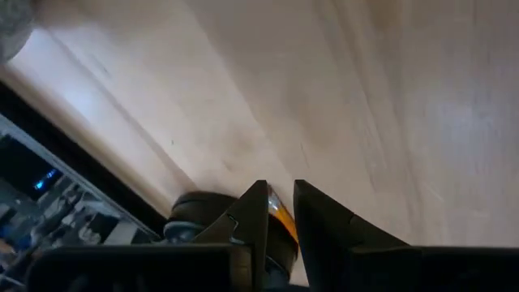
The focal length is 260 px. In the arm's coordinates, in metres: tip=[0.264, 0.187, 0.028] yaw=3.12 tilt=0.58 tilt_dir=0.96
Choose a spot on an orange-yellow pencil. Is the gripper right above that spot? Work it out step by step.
Orange-yellow pencil: at (280, 215)
Where the gripper would land: (307, 130)
Gap right in the image ≈ -0.008 m
Gap up in the image ≈ -0.084 m
Image right, in the arm's axes = (cos(yaw), sin(yaw)) = (cos(3.12), sin(3.12)) = (-1.000, 0.022)
Image up, in the arm's axes = (-sin(yaw), cos(yaw)) = (-0.022, -1.000)
Move = gap right * image right + gap up * image up = -0.008 * (-1.000, 0.022) + (-0.084) * (-0.022, -1.000) = (0.010, 0.084) m
Goal = tip + move = (0.264, 0.187) + (0.010, 0.084) = (0.274, 0.271) m
Length of the move = sqrt(0.010^2 + 0.084^2) = 0.085 m
Lined up (within 0.02 m)? 0.085 >= 0.02, so no
